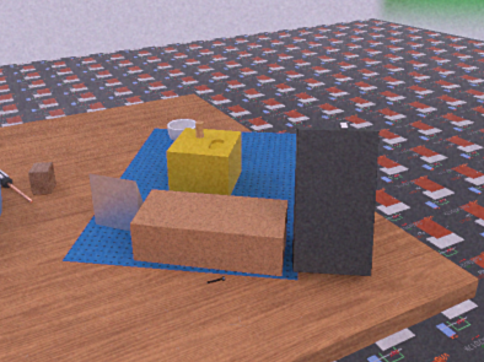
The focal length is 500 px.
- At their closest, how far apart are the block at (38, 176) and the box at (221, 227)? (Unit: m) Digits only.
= 0.192
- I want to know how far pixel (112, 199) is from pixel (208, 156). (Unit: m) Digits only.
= 0.152
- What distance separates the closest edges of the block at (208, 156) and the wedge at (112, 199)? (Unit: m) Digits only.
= 0.083
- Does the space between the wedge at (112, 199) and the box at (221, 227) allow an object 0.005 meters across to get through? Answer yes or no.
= yes
